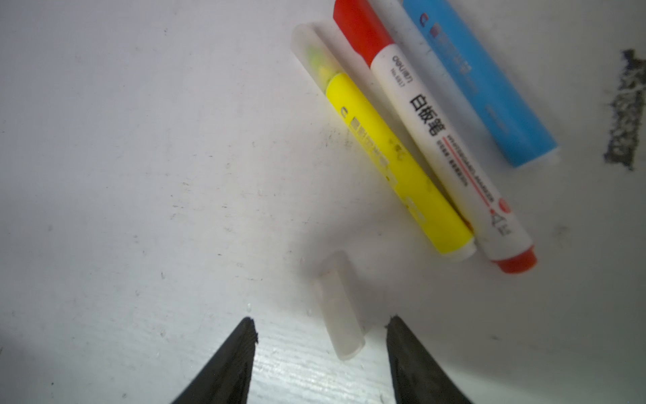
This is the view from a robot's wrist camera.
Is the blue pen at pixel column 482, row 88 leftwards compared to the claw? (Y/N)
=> N
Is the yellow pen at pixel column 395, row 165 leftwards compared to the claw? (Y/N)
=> N
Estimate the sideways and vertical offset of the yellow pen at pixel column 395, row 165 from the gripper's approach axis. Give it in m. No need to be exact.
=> In gripper coordinates, pointing the fingers straight at the yellow pen at pixel column 395, row 165 calls for a shift of 0.03 metres to the right and 0.05 metres up.
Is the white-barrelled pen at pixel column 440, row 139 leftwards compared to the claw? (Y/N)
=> N
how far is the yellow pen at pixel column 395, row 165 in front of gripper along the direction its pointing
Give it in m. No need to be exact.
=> Estimated 0.04 metres.
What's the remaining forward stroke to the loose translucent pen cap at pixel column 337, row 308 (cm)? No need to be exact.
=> Looks like 2 centimetres.
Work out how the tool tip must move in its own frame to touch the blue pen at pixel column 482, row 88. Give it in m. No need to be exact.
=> Measured from the fingertips in the tool frame, the blue pen at pixel column 482, row 88 lies 0.07 metres to the right, 0.08 metres up and 0.04 metres forward.
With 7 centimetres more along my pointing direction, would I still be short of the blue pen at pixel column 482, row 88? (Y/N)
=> N
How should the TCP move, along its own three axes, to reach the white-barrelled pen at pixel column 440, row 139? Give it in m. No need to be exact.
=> Move 0.05 metres to the right, 0.06 metres up and 0.04 metres forward.
